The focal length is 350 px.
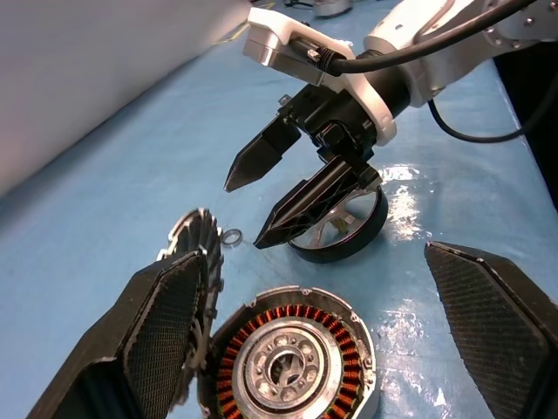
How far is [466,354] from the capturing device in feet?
0.281

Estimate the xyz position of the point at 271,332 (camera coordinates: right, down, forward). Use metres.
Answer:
(-0.004, 0.068, 0.194)

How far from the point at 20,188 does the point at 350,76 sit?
0.520 metres

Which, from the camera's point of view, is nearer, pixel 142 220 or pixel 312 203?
pixel 312 203

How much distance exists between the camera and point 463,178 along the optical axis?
0.918ft

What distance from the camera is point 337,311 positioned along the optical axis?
19.3 centimetres

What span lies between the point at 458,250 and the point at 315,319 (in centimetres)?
12.2

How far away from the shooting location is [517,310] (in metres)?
0.066

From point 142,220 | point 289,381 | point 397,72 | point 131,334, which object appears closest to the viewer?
point 131,334

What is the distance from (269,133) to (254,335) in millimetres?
137

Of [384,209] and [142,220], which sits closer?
[384,209]

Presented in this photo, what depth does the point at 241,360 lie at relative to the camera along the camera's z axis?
0.609 ft

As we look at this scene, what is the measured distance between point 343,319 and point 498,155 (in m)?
0.208

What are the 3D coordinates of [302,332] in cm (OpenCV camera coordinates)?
(1.2, 6.6, 18.9)

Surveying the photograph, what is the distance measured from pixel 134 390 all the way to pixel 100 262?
0.300m

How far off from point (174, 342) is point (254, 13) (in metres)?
0.168

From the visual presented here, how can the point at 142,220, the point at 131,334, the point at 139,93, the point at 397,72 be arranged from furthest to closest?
the point at 139,93
the point at 142,220
the point at 397,72
the point at 131,334

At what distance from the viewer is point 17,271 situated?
13.78 inches

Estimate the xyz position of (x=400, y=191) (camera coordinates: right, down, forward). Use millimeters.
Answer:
(102, -17, 289)

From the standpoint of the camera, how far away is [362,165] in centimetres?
20.1

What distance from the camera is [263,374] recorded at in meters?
0.177

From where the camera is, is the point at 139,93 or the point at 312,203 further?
the point at 139,93

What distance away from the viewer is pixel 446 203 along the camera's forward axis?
26.5cm
